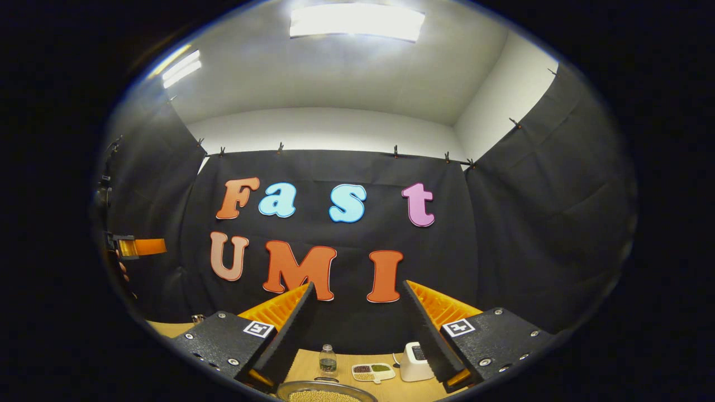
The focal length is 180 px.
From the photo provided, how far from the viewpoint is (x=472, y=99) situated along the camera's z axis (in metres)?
1.657

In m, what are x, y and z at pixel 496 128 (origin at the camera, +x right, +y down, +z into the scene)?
(1.505, -0.953, 1.330)

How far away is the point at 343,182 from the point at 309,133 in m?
1.531

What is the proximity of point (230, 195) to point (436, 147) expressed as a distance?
237.4 centimetres

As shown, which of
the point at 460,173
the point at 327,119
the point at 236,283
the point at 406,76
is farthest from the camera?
the point at 327,119

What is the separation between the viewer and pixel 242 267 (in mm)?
724

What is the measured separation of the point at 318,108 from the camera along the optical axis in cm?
227.4

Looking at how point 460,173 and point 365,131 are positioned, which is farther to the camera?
point 365,131

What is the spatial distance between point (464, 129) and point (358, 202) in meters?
2.191

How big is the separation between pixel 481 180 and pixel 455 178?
0.580 feet

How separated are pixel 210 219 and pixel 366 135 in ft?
6.809

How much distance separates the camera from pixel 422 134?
2250 millimetres

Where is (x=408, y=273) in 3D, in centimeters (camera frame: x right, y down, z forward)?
(24.1, 37.7, 78.6)

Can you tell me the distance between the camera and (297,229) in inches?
33.99

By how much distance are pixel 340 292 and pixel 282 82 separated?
8.871ft

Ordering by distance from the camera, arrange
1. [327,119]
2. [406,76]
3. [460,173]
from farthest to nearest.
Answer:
[327,119], [406,76], [460,173]

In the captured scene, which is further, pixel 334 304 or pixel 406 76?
pixel 406 76

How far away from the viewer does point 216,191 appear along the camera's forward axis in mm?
873

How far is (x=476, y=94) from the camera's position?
5.036 feet

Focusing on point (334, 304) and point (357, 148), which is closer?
point (334, 304)

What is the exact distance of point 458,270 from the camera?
77.1 centimetres

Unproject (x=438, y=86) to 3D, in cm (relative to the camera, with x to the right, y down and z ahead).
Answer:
(103.8, -176.0, 167.0)

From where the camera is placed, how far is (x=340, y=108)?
2.334m
